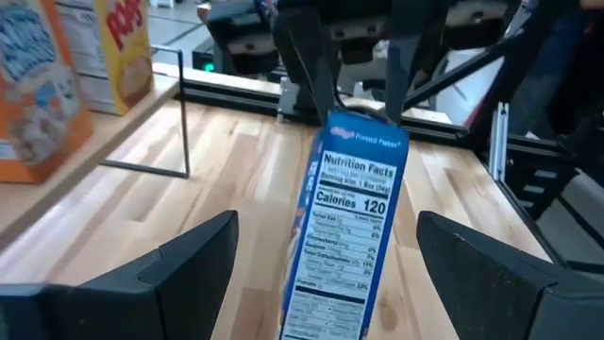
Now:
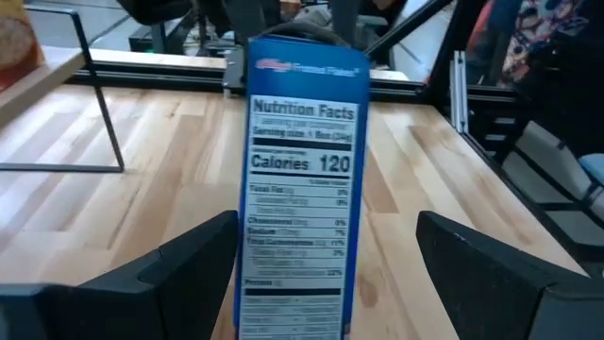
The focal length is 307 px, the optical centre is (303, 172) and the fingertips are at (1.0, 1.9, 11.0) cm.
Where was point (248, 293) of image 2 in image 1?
[298, 289]
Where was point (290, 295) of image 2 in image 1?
[327, 296]
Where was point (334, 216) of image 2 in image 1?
[368, 245]
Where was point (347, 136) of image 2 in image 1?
[386, 188]
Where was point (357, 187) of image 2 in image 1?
[387, 225]
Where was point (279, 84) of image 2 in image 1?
[344, 146]
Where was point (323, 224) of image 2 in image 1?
[359, 249]
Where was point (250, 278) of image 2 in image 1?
[301, 278]
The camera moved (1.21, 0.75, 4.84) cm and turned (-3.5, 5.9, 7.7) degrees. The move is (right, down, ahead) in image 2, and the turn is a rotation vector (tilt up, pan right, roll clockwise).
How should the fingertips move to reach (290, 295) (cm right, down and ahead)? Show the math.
Match in image 1: (327, 296)
Lens distortion: small
With the camera's turn undone = (327, 296) rotated by (3.5, -5.9, -7.7) degrees = (310, 272)
Disparity in y = 272 - 295 = -23 px
Pixels from centre = 272 - 172 = 100 px
Depth = (focal length * move down - pixels from centre * move ahead) / disparity = (307 * 0.75 - 100 * 4.84) / (-23) = (230.25 - 484) / (-23) = -253.75 / (-23) = 11.0 cm
Right of the camera = (x - centre x) * depth / focal length = (290 - 303) * 11.0 / 307 = -0.5 cm
Down from the camera = (y - centre y) * depth / focal length = (295 - 172) * 11.0 / 307 = 4.4 cm
Offset = (right, down, depth) - fingertips = (-0.5, 4.4, 11.0) - (1.0, 1.9, 11.0) = (-1.5, 2.5, 0.0) cm
Between the fingers? no
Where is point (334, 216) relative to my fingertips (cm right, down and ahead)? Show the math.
Match in image 1: (368, 245)
Lens distortion: small
With the camera's turn undone = (368, 245) rotated by (3.5, -5.9, -7.7) degrees = (343, 217)
Disparity in x = 343 - 334 = 9 px, too small to triangulate
Estimated depth ~ 10.7 cm
Right of the camera = (x - centre x) * depth / focal length = (334 - 303) * 10.7 / 307 = 1.1 cm
Down from the camera = (y - centre y) * depth / focal length = (216 - 172) * 10.7 / 307 = 1.5 cm
Offset = (right, down, depth) - fingertips = (1.1, 1.5, 10.7) - (1.0, 1.9, 11.0) = (0.1, -0.4, -0.3) cm
Between the fingers? yes
